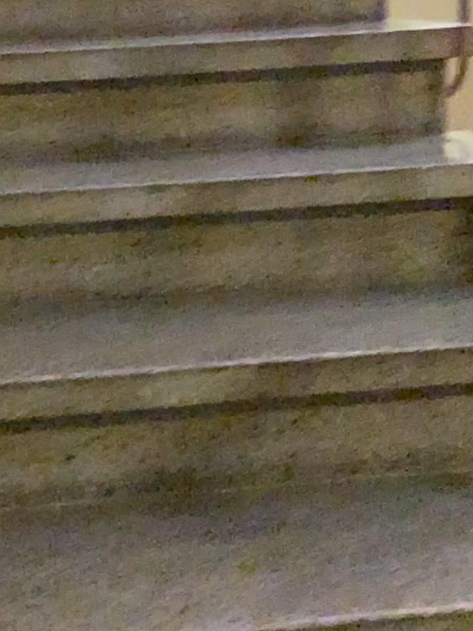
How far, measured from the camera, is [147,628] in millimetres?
1248

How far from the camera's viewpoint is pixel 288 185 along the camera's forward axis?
1.81 m

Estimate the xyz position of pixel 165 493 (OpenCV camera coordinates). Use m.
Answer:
(-0.08, 0.21, 1.54)

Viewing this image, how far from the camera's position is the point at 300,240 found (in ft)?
5.95

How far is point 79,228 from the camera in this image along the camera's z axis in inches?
69.8

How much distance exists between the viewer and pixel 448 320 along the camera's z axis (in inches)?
64.5

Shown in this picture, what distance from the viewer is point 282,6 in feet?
7.55

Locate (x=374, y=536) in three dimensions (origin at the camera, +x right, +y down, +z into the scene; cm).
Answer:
(15, 24, 144)

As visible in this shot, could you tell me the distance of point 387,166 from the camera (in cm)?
188

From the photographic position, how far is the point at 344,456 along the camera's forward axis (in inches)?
62.2

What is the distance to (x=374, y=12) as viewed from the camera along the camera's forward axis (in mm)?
2268
